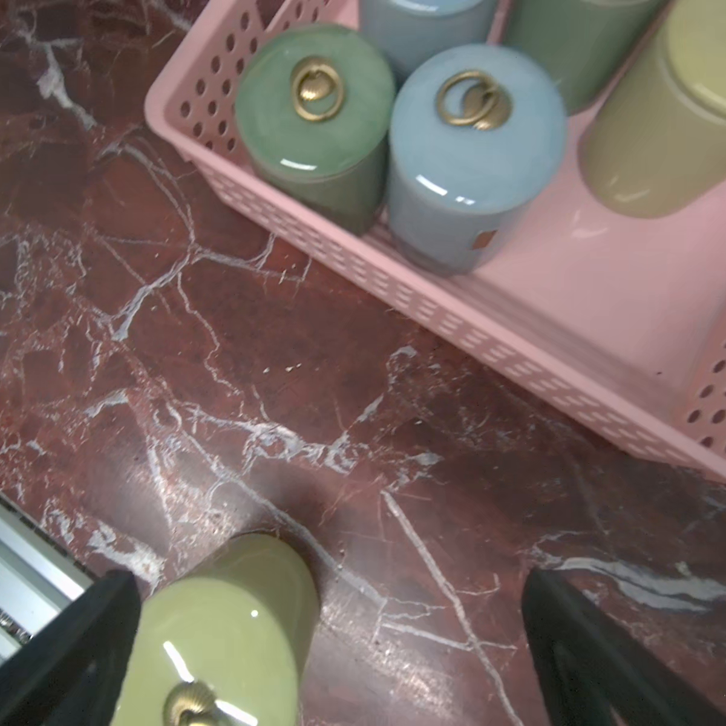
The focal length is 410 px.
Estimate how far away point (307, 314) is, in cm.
27.4
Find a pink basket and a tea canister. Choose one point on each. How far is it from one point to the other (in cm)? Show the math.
Pink basket: at (679, 328), depth ≈ 24.7 cm
Tea canister: at (316, 89), depth ≈ 18.8 cm
Offset across the image ≈ 24.0 cm
Depth offset = 24.7 − 18.8 = 5.9 cm
Distance = √(offset across the image² + depth offset²) = √(24.0² + 5.9²) = 24.7 cm
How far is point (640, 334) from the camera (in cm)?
24.9
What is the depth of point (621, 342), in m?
0.25
